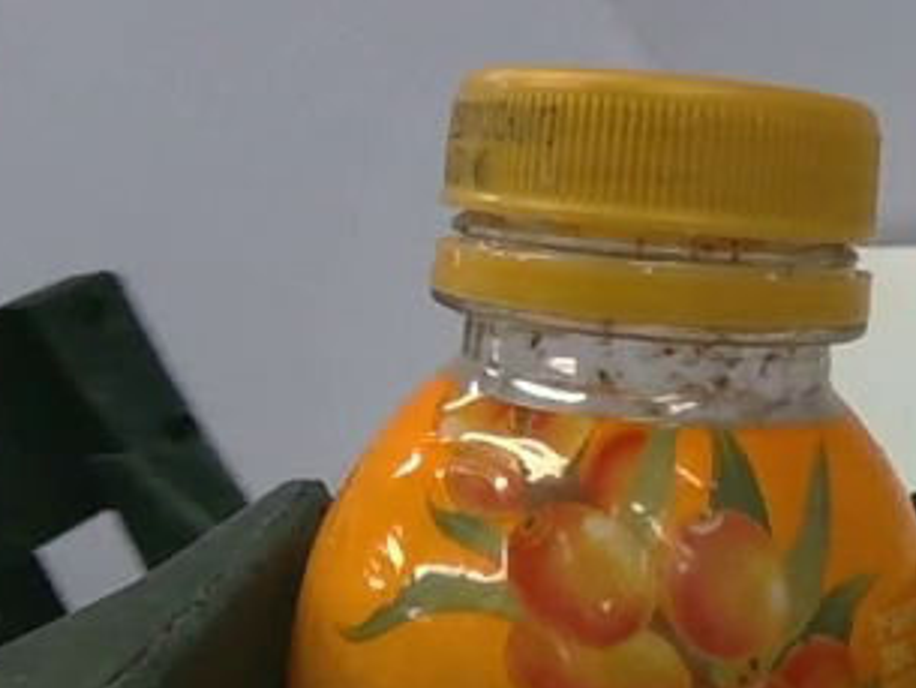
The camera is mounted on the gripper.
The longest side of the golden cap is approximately 38 millimetres.
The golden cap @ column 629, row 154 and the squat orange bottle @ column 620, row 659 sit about 40 millimetres from each other.
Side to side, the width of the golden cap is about 13 millimetres.
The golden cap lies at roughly 107 millimetres from the camera.
